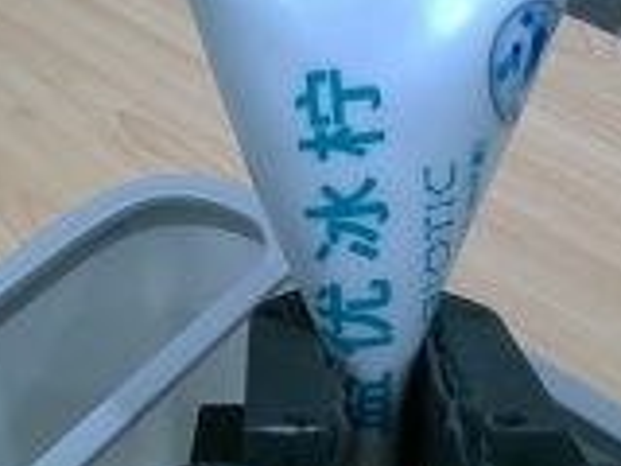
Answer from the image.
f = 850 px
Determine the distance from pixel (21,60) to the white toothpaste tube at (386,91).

They're about 32.6 cm apart.

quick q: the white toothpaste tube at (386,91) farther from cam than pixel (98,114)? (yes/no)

no

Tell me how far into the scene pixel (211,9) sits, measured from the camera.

Pixel (211,9) sits about 7.5 cm away.

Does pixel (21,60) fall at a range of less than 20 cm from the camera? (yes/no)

no

